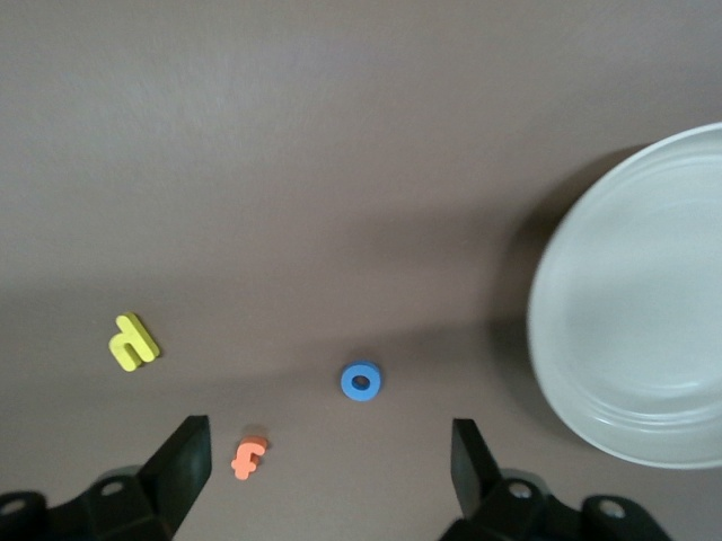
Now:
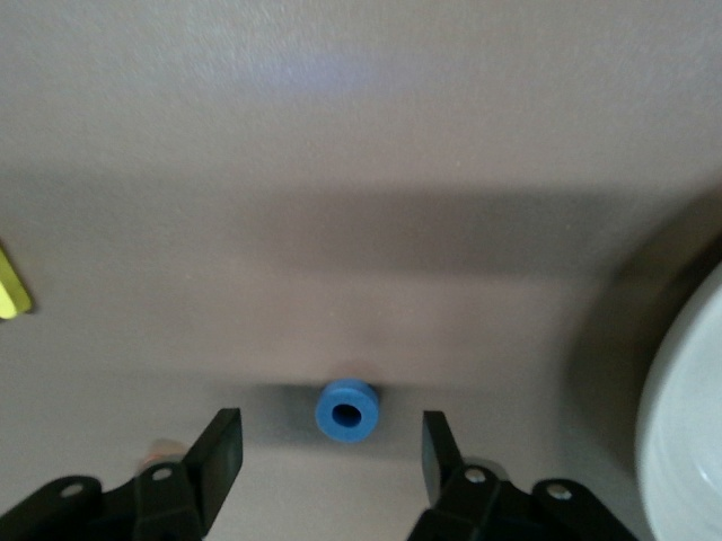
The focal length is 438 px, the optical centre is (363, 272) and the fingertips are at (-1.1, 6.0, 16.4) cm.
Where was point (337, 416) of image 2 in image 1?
[354, 383]
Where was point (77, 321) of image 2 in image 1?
[187, 356]
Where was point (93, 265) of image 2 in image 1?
[193, 320]
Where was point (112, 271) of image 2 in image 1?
[204, 321]
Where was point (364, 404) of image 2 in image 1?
[370, 372]
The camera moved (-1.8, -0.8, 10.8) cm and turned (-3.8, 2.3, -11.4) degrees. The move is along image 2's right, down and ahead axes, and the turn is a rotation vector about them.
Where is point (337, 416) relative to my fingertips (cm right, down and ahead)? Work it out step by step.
Match in image 1: (354, 383)
Lens distortion: small
With the camera's turn undone = (354, 383) rotated by (3.8, -2.3, 11.4) degrees = (318, 347)
Parallax in y = 347 - 416 = -69 px
Pixels from centre = 347 - 272 = 75 px
Depth = (focal length * move down - pixels from centre * move ahead) / parallax = (438 * (-0.8) - 75 * 10.8) / (-69) = (-350.4 - 810) / (-69) = -1160.4 / (-69) = 16.8 cm
Right of the camera = (x - centre x) * depth / focal length = (337 - 363) * 16.8 / 438 = -1.0 cm
Down from the camera = (y - centre y) * depth / focal length = (416 - 272) * 16.8 / 438 = 5.5 cm
Offset = (right, down, depth) - fingertips = (-1.0, 5.5, 16.8) - (-1.1, 6.0, 16.4) = (0.1, -0.5, 0.4) cm
Is that point where the fingertips would close? yes
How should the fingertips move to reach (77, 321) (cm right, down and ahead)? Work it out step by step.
Match in image 1: (187, 356)
Lens distortion: small
With the camera's turn undone = (187, 356) rotated by (3.8, -2.3, 11.4) degrees = (157, 289)
Parallax in x = 157 - 77 = 80 px
Pixels from centre = 157 - 363 = -206 px
Depth = (focal length * move right - pixels from centre * move ahead) / parallax = (438 * (-1.8) - (-206) * 10.8) / 80 = (-788.4 - (-2224.8)) / 80 = 1436.4 / 80 = 18.0 cm
Right of the camera ≈ -12.0 cm
Down from the camera ≈ 2.0 cm
Offset = (right, down, depth) - fingertips = (-12.0, 2.0, 18.0) - (-1.1, 6.0, 16.4) = (-10.9, -4.0, 1.6) cm
Is that point where the fingertips would close? no
